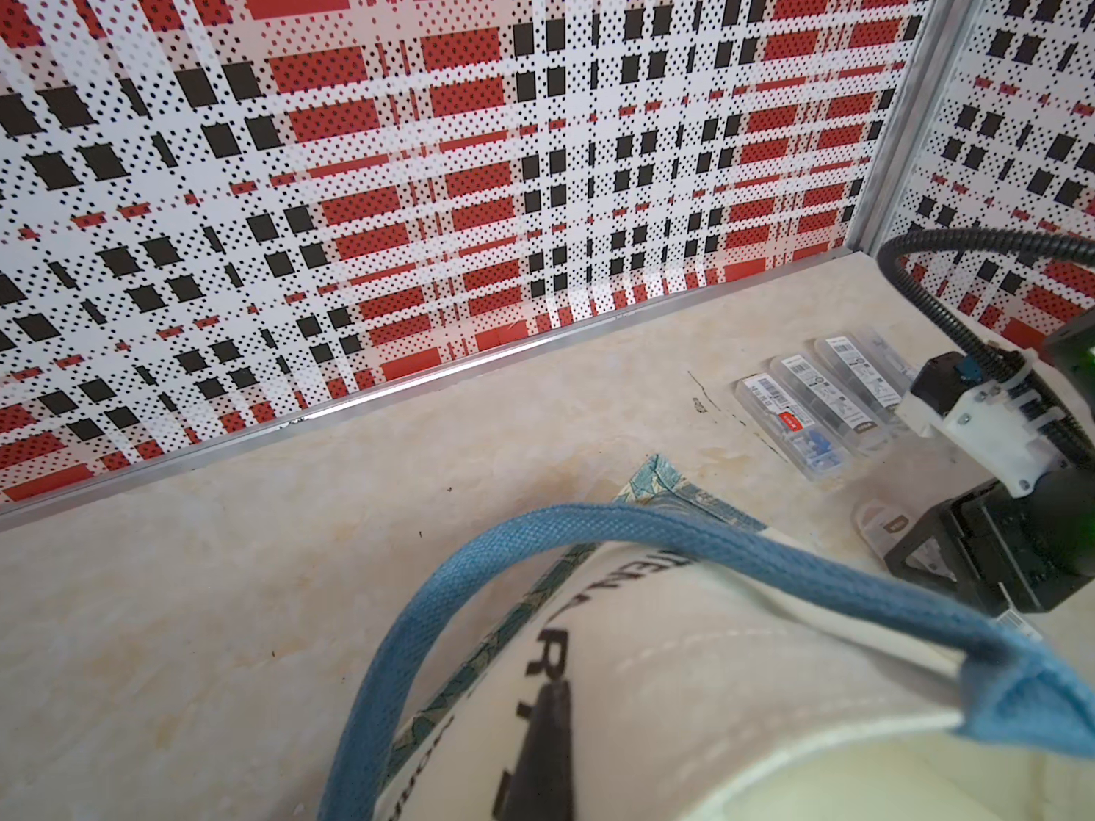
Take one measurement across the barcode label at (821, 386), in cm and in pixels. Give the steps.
Physical size ≈ 10.8 cm
Endpoints: (789, 357), (867, 429)
Size in pixels = √((867 − 789)² + (429 − 357)²) = 106 px
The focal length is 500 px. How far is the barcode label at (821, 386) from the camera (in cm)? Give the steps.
Distance from the camera = focal length × physical size ÷ size in pixels = 500 × 10.8 ÷ 106 = 50.9 cm
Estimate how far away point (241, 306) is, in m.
0.481
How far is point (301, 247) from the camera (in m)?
0.471
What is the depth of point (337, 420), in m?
0.530
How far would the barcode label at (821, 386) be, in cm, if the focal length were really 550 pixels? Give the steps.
Distance from the camera = focal length × physical size ÷ size in pixels = 550 × 10.8 ÷ 106 = 56.0 cm
